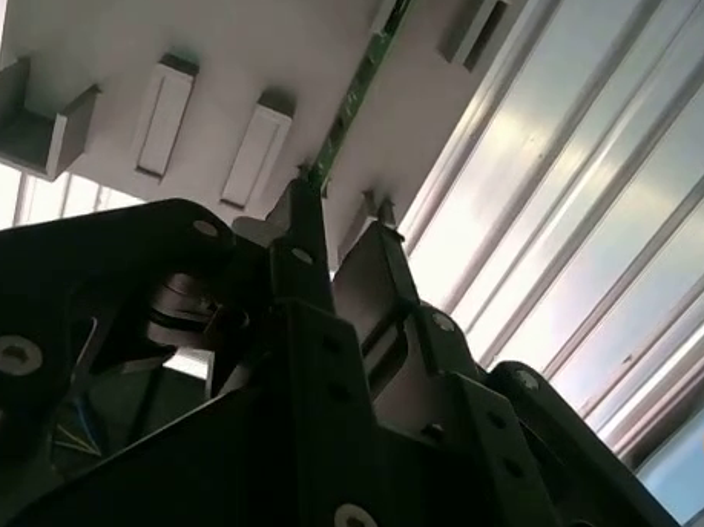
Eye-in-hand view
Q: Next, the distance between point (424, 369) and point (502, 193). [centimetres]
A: ~22.2 cm
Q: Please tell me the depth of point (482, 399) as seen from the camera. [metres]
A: ~0.100 m
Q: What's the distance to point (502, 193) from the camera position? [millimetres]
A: ~317 mm
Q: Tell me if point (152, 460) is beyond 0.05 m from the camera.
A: yep
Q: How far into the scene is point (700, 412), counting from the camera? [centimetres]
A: ~36.5 cm
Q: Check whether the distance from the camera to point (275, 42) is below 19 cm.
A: nope
